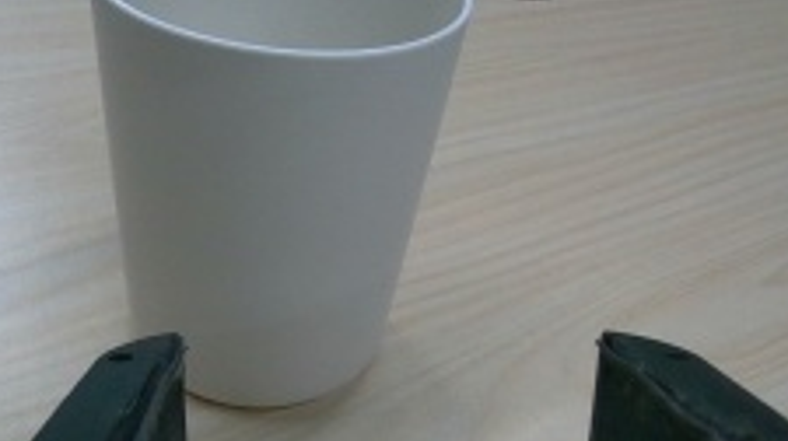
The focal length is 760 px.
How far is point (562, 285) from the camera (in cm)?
24.5
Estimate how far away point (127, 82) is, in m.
0.137
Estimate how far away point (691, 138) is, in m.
0.330
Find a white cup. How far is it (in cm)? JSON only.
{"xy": [281, 22], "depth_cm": 18.7}
